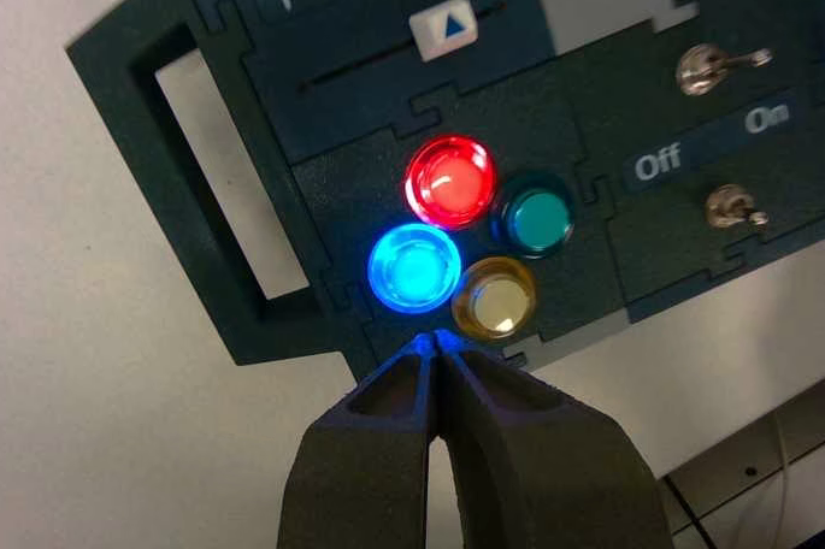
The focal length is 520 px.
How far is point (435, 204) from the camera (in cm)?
17.7
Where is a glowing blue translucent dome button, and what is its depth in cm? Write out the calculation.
Position in the image: (413, 259)
Endpoints: (367, 269), (460, 269)
Apparent span = 460 − 367 = 93 px
Physical span ≈ 3.3 cm
Distance from the camera = focal length × physical span / apparent span = 520 × 3.3 / 93 = 18.5 cm
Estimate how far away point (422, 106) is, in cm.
17.5
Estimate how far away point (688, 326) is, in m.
0.316
